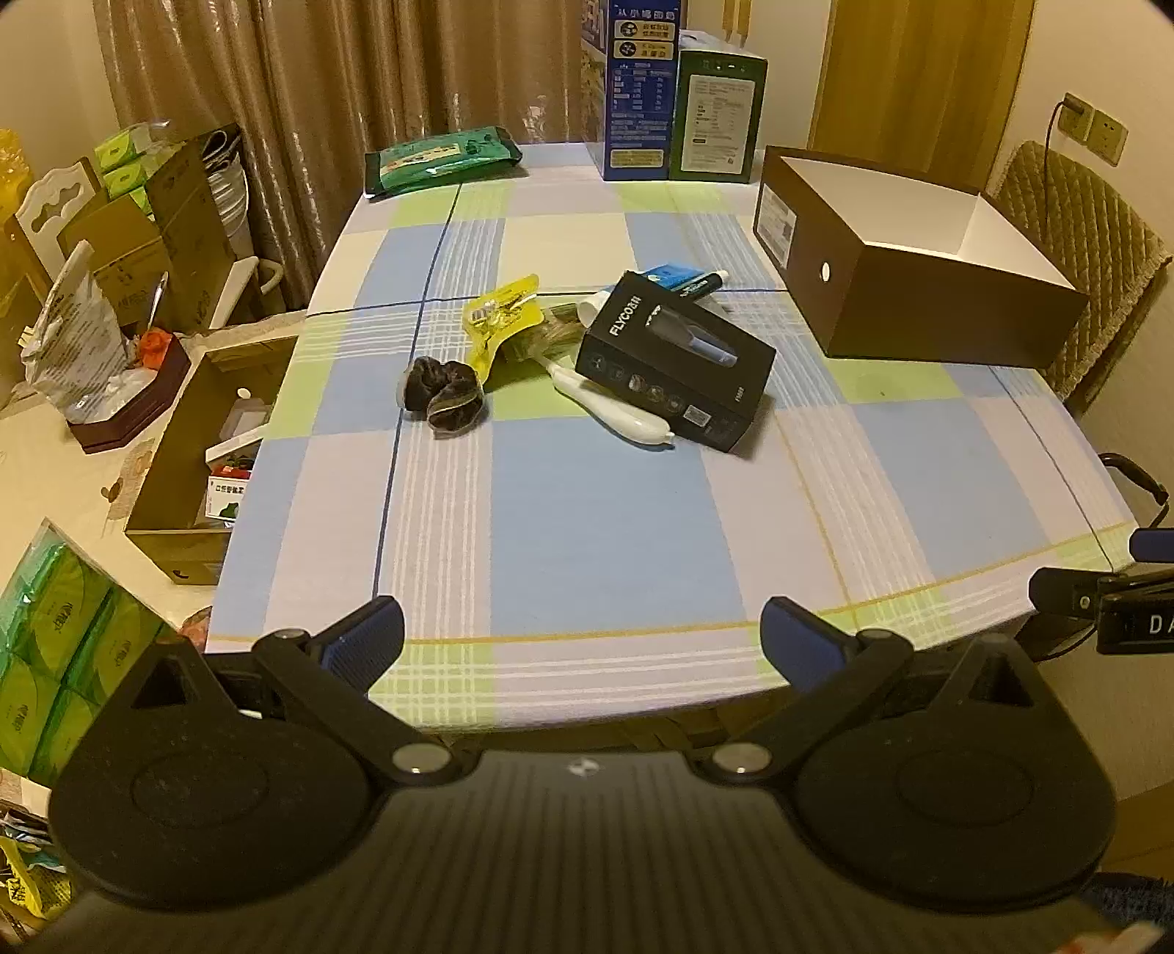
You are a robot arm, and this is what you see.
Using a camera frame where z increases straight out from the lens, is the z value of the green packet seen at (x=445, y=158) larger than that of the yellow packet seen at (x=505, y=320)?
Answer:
yes
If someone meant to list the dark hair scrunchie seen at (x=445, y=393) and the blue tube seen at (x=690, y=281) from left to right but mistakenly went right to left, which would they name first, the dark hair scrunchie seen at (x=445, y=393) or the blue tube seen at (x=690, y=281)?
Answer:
the blue tube
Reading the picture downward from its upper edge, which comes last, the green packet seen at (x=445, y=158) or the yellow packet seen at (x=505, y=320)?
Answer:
the yellow packet
